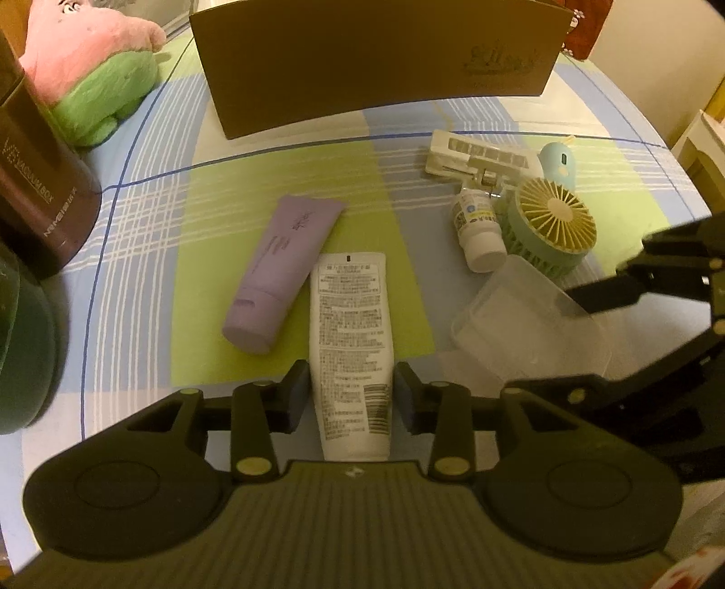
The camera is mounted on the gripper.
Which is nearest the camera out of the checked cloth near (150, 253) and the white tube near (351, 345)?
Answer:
The white tube.
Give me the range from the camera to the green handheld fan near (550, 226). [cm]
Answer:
17.7 cm.
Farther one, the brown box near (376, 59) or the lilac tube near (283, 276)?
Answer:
The brown box.
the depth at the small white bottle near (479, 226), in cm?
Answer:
18.7 cm.
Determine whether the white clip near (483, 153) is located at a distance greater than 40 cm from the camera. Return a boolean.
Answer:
False
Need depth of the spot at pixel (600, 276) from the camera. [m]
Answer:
0.199 m.
